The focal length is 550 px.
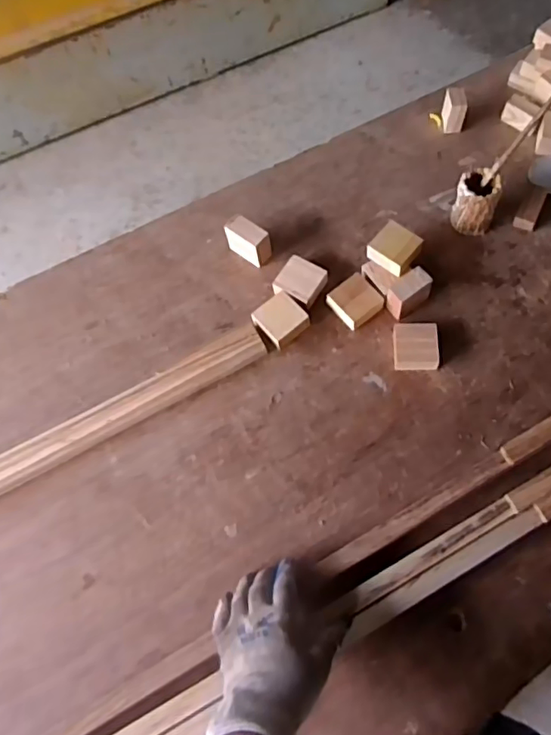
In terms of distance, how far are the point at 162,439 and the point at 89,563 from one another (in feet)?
0.55

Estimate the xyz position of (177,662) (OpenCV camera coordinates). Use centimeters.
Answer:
(-9.9, 31.7, 63.8)

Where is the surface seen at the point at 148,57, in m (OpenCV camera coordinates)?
(-0.401, -1.021, 1.822)

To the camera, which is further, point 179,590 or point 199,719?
point 179,590

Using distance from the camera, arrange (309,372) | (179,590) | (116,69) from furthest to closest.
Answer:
1. (116,69)
2. (309,372)
3. (179,590)

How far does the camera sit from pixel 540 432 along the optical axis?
0.66 metres

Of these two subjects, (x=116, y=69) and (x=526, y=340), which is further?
(x=116, y=69)

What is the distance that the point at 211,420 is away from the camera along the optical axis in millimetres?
777

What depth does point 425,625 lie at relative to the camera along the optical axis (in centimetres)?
64.9

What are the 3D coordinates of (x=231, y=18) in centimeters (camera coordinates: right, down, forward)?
(-13.4, -115.8, 179.1)

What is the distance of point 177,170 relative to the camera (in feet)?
6.17

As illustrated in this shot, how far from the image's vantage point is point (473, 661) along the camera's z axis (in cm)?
62.5

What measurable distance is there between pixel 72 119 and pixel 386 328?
159.2 centimetres

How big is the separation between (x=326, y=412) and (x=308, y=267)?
0.22 metres

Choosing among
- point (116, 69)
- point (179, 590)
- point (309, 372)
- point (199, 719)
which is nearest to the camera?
point (199, 719)

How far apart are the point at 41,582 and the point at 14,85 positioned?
1.61 metres

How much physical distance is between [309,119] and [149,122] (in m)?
0.55

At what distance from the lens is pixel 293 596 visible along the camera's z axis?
0.62 meters

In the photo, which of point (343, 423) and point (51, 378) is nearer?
point (343, 423)

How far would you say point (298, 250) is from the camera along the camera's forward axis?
0.85m

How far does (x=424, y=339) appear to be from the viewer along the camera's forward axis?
0.75 meters

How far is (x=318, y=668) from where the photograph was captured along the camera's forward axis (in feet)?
1.88

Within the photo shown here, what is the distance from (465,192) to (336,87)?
136.9 centimetres
